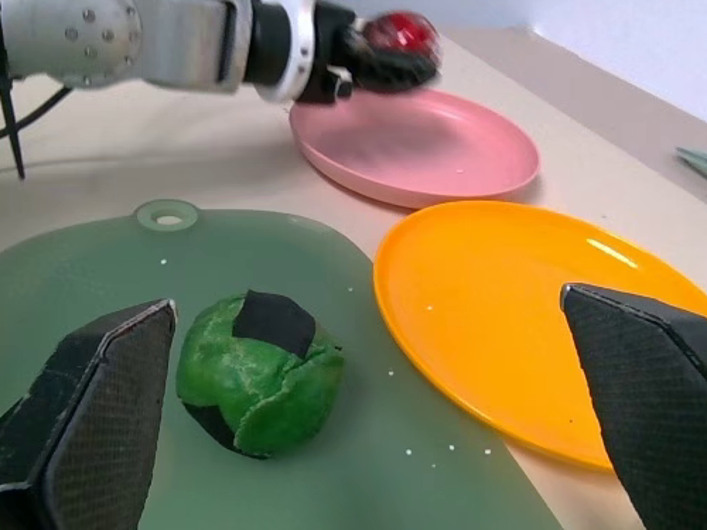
What's the depth of the surface at (231,178) in this frame?
=> I'd say 14.9 inches.
Is the surface at (217,499) nearer to the point the photo was taken from than the surface at (672,331)?
=> No.
Could you estimate how much farther the surface at (498,153) is from the camera than the surface at (183,187)?
=> Estimated 4.2 inches.
Which is at less depth: the surface at (641,19) or the surface at (44,146)?
=> The surface at (44,146) is closer.
Straight-line distance, the surface at (183,187) to the surface at (498,153)?
=> It's about 10.1 inches.
